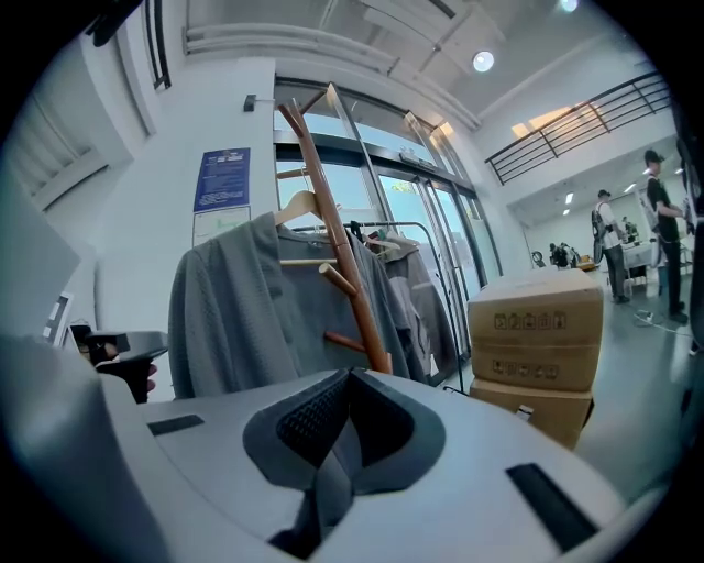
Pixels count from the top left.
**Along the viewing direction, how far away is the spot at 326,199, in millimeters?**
293 mm

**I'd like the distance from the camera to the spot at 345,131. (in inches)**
61.5 in

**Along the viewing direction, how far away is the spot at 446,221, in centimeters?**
185.5 cm

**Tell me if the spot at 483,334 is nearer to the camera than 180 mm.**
no

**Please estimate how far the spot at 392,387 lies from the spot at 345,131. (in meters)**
2.411 m

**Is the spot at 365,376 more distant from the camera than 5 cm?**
yes

